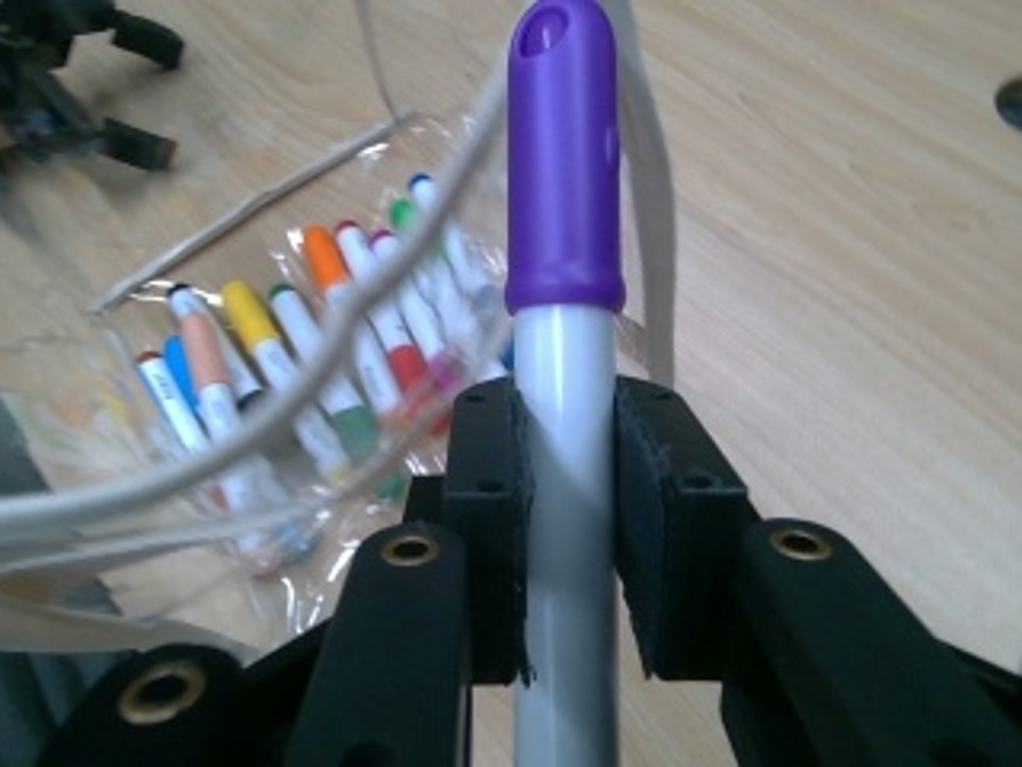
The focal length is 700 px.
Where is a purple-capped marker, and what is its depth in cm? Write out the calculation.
Location: (566, 177)
Opposite edges: (515, 383), (614, 383)
Size in the image = 614 - 515 = 99 px
True size ≈ 1.4 cm
Distance from the camera = focal length * true size / size in the image = 700 * 1.4 / 99 = 9.9 cm
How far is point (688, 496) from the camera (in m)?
0.073
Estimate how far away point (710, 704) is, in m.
0.260
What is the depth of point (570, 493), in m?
0.094
